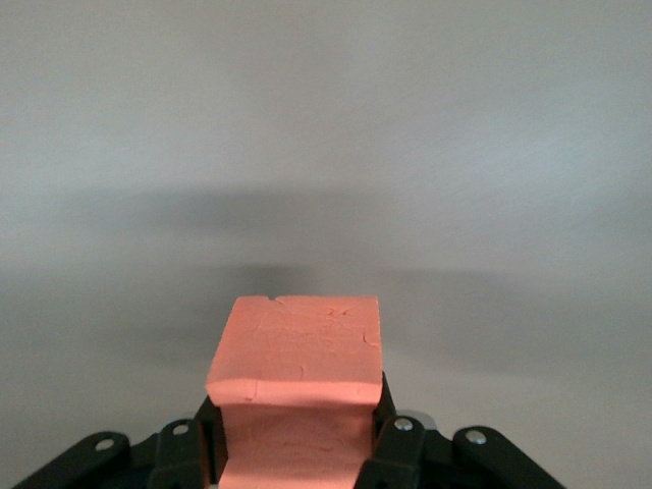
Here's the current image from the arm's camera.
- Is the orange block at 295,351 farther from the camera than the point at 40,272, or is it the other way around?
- The point at 40,272.
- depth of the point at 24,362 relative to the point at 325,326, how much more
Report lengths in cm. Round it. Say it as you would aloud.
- Seventeen centimetres.
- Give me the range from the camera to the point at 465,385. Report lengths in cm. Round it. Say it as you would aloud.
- Twenty-nine centimetres.
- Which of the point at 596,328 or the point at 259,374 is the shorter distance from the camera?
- The point at 259,374.
